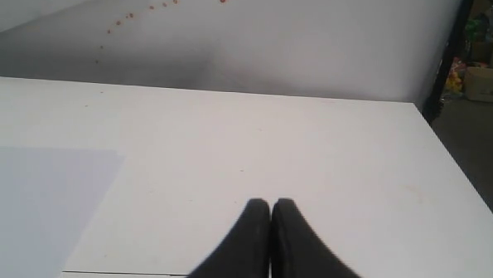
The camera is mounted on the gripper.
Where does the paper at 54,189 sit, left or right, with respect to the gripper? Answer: Left
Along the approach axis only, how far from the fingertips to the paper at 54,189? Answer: 31 centimeters
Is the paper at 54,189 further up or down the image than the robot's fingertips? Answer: Up
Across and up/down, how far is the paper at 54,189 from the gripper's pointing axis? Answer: Left 23 centimeters, down 14 centimeters
